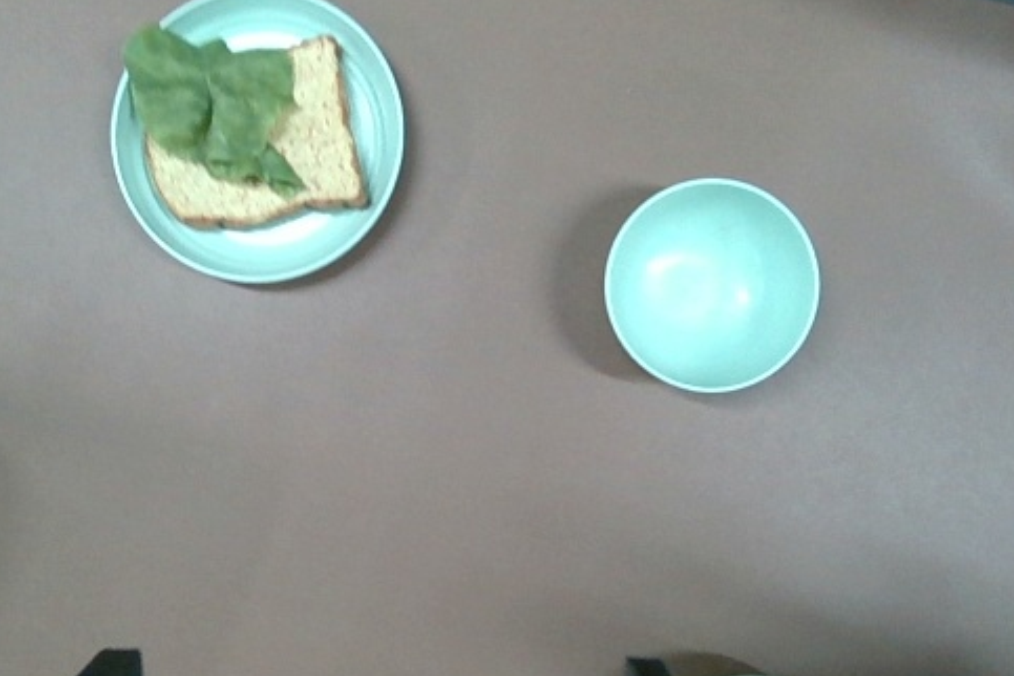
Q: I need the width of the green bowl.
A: 5.3 in
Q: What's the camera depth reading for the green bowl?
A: 21.9 in
